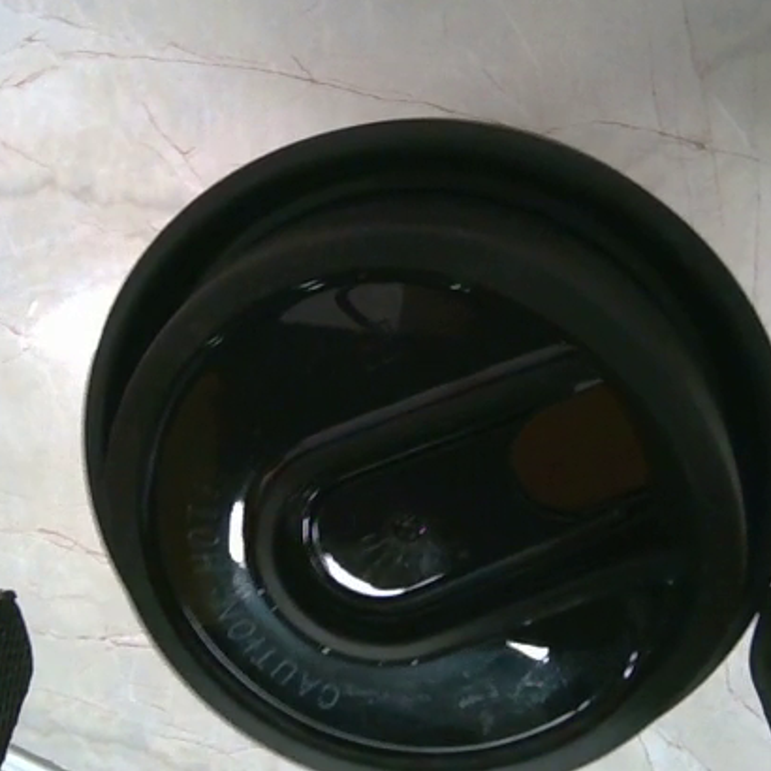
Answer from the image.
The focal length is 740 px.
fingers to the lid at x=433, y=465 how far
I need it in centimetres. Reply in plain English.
Around 2.6cm, I'd say.
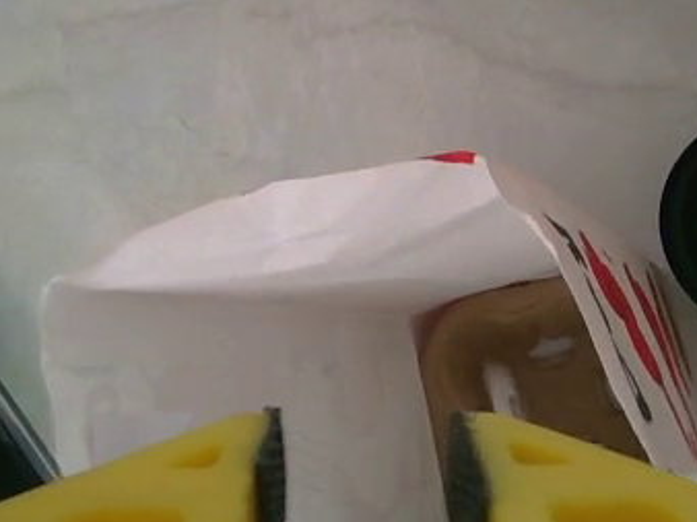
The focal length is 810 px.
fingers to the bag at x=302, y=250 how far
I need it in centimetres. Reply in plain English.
Around 10.0cm, I'd say.
